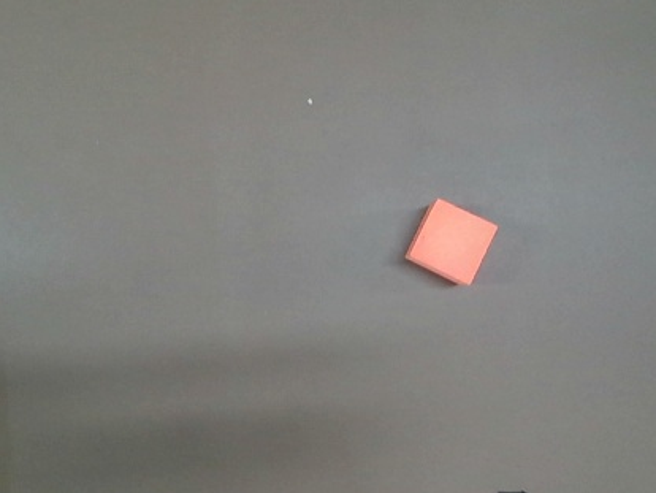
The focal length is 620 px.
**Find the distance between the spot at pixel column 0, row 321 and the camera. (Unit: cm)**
approximately 63.9 cm

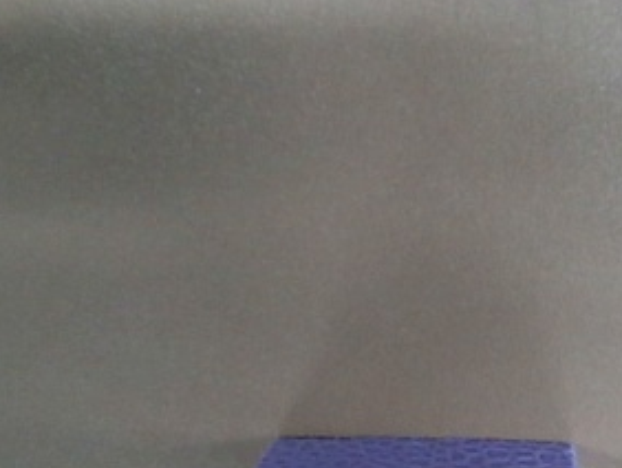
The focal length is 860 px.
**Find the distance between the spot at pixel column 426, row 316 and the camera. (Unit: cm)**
approximately 16.1 cm

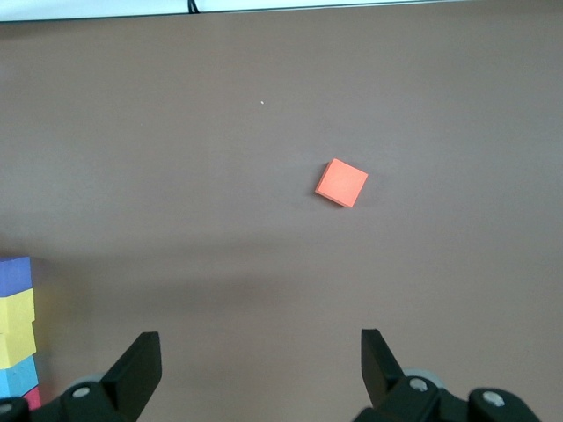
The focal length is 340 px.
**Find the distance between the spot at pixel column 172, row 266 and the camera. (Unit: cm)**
approximately 61.8 cm

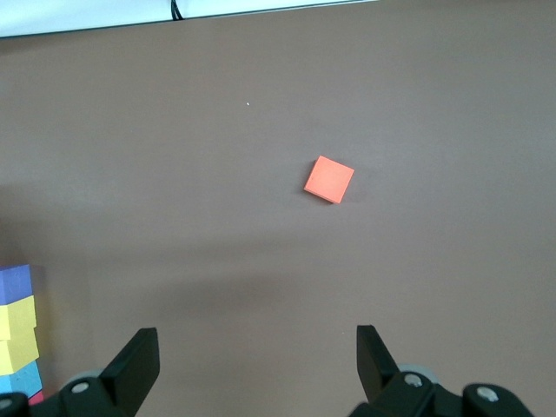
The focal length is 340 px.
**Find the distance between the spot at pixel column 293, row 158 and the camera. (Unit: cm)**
approximately 60.9 cm

